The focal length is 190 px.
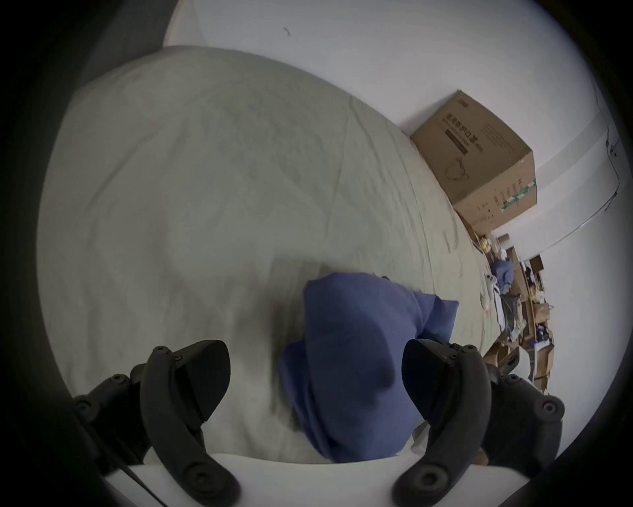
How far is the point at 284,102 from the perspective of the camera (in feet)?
0.993

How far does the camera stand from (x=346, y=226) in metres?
0.225

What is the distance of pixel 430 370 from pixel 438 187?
82.8 cm

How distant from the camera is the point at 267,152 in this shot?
212mm

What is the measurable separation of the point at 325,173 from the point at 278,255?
0.154m

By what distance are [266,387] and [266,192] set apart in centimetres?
17.9

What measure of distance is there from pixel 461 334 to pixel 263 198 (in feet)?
1.438

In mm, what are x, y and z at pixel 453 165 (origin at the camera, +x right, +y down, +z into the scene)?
(657, -425, 676)

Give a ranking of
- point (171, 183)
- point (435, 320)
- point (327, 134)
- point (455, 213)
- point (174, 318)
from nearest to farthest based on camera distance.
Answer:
1. point (174, 318)
2. point (171, 183)
3. point (435, 320)
4. point (327, 134)
5. point (455, 213)

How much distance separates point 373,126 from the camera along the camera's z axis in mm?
532

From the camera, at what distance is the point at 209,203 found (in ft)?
0.484

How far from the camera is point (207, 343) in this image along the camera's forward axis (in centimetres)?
7.4

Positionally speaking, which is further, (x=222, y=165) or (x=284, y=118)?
(x=284, y=118)

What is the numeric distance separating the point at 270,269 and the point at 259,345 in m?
0.062

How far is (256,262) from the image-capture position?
0.150m

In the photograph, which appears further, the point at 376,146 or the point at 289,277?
the point at 376,146

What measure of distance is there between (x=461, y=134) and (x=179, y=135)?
1.110 metres

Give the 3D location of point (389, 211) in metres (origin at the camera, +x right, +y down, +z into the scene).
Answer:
(0.125, -0.073, 0.299)

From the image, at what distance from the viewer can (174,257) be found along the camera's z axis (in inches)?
4.53

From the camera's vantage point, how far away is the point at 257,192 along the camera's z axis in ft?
0.586

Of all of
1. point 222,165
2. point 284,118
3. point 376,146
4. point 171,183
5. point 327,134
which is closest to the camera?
point 171,183

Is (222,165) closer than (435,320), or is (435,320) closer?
(222,165)

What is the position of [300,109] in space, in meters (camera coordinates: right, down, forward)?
(-0.035, -0.307, 0.320)
